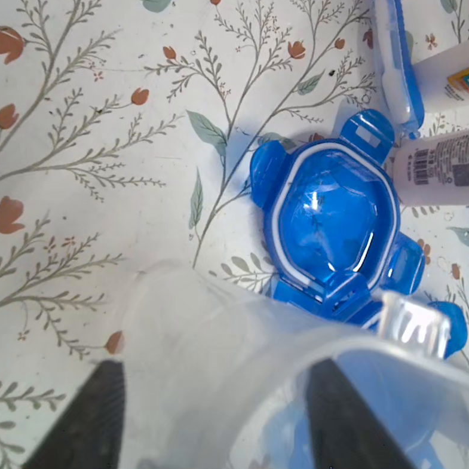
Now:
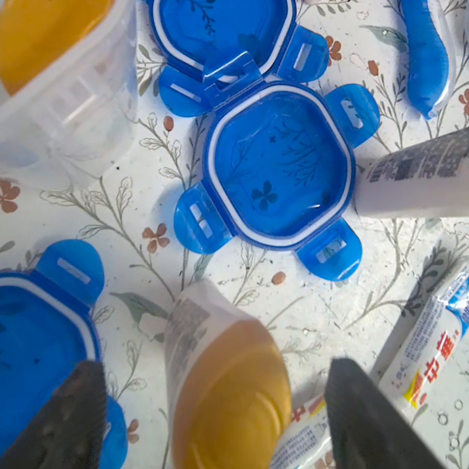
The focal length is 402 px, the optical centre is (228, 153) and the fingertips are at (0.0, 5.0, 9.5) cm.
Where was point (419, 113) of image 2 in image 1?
out of view
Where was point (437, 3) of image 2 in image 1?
out of view
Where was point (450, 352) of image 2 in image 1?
out of view
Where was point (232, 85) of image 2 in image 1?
[346, 304]
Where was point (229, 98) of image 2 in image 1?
[342, 318]
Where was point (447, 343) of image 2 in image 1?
out of view
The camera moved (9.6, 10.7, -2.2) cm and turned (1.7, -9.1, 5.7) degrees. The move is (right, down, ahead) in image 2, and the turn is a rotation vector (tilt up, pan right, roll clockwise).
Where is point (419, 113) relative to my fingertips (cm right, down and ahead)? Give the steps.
In image 1: out of view, so can't triangulate
Depth by eye ≈ 23.8 cm
Right of the camera ≈ 11.4 cm
Down from the camera ≈ -2.2 cm
From the fingertips = (right, down, depth) − fingertips = (11.4, -2.2, 23.8) − (0.0, 5.0, 9.5) = (11.4, -7.2, 14.3) cm
Would the fingertips close on that exact spot? no
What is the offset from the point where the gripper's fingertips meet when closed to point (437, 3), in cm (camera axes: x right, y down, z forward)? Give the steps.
In image 1: out of view, so can't triangulate
Depth by eye ≈ 24.4 cm
Right of the camera ≈ 12.8 cm
Down from the camera ≈ -8.6 cm
From the fingertips = (right, down, depth) − fingertips = (12.8, -8.6, 24.4) − (0.0, 5.0, 9.5) = (12.8, -13.6, 14.9) cm
Would the fingertips close on that exact spot? no
